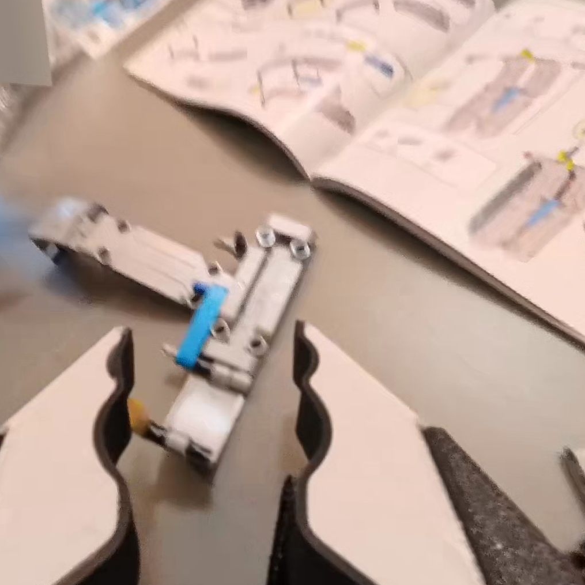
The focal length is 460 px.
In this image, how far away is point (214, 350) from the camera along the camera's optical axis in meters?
0.178

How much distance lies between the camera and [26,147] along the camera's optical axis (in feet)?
1.004

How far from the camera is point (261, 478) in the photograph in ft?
0.537

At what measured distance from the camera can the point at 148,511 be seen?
0.529 feet

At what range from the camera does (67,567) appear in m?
0.056

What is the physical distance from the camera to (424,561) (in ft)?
0.213

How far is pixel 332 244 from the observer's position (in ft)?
0.718

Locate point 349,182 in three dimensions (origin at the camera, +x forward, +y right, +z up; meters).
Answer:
(0.219, 0.022, 0.045)

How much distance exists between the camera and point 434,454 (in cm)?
8.7

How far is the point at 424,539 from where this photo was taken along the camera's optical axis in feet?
0.226
